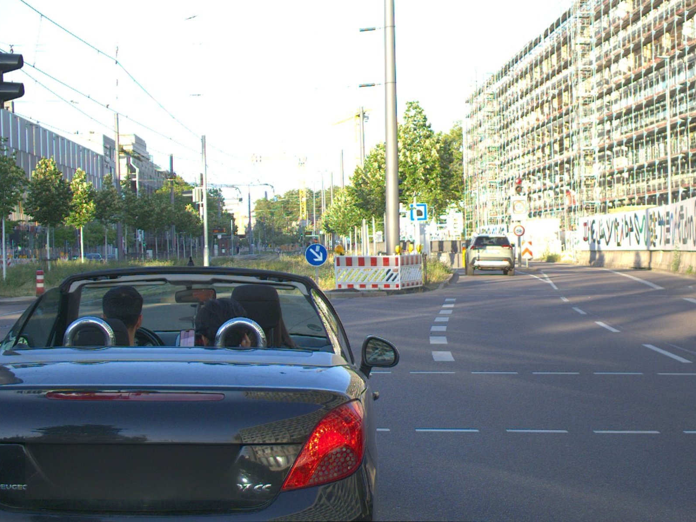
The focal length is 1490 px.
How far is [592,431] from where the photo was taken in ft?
39.1

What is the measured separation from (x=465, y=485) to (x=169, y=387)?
458 cm

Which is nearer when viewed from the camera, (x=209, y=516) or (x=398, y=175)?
(x=209, y=516)

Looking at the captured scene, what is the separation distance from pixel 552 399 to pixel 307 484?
9360mm

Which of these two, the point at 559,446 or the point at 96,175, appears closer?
the point at 559,446

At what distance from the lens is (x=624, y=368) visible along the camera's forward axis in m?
17.8

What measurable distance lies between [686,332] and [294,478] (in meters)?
20.5

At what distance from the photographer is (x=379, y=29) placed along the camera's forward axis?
4226cm

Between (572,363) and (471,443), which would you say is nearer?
(471,443)

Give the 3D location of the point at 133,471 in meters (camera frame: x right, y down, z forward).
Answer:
(-0.71, 0.69, 4.94)

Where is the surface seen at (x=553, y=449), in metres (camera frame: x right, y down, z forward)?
(1.50, 1.36, 10.87)

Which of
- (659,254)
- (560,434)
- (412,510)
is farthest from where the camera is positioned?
(659,254)

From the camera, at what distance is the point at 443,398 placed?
46.4 ft

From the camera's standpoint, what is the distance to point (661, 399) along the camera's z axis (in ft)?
47.3

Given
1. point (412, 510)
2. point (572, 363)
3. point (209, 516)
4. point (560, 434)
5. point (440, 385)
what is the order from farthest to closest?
1. point (572, 363)
2. point (440, 385)
3. point (560, 434)
4. point (412, 510)
5. point (209, 516)

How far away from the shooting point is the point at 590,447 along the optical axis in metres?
11.0

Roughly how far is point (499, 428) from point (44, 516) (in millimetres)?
7366

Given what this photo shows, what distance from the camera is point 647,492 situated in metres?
8.98

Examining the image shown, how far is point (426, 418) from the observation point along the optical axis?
1267 cm

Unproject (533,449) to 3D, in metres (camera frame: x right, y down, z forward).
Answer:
(1.35, 1.36, 10.87)

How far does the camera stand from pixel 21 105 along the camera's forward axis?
46.4 ft

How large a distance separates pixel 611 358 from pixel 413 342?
3.60 metres

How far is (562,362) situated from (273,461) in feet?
45.4
